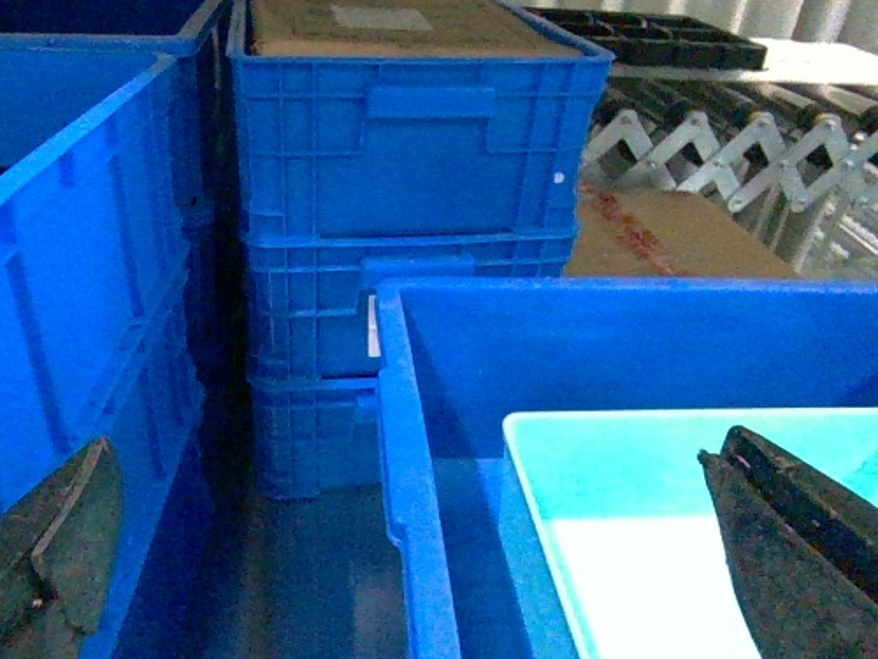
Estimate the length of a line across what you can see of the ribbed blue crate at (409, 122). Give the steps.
True span ≈ 30.1 cm
Edges: (237, 117), (588, 128)
Span in pixels = √((588 - 237)² + (128 - 117)²) = 351 px
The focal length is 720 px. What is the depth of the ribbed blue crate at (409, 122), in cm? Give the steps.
Distance from the camera = focal length · true span / span in pixels = 720 · 30.1 / 351 = 61.7 cm
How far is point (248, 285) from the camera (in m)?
0.659
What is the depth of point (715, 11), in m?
1.535
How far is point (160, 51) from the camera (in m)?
0.562
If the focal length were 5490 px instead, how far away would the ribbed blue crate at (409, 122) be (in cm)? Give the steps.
Distance from the camera = focal length · true span / span in pixels = 5490 · 30.1 / 351 = 470.8 cm
